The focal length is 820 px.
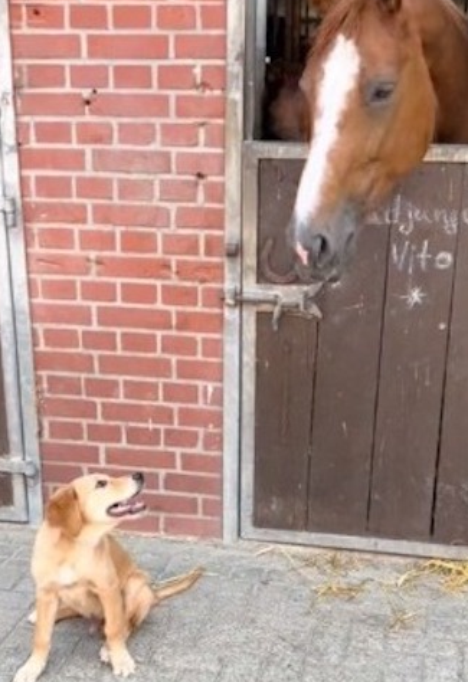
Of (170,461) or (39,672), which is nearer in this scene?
(39,672)

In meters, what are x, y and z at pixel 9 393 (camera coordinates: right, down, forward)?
(-0.96, 0.22, 3.51)

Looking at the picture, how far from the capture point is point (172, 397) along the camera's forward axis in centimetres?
341

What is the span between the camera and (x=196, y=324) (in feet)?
10.8

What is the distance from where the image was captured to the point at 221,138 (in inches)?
120

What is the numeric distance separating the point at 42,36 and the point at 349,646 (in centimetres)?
248

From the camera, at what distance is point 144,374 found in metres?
3.41

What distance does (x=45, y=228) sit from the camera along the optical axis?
3.28 meters

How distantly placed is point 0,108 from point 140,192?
61 cm

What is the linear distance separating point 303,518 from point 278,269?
1.08 meters

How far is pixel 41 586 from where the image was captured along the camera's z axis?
259 centimetres

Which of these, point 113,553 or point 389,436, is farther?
point 389,436

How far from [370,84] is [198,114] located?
809mm

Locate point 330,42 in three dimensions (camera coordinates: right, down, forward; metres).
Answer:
(0.29, -0.89, 2.46)

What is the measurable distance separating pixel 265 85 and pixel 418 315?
3.75ft

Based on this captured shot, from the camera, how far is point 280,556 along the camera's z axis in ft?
11.4

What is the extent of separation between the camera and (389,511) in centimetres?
339

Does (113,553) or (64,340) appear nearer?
(113,553)

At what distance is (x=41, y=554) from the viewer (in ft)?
8.48

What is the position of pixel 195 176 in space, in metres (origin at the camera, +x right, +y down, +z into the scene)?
(-0.15, -0.62, 3.11)

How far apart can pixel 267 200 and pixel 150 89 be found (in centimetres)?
59
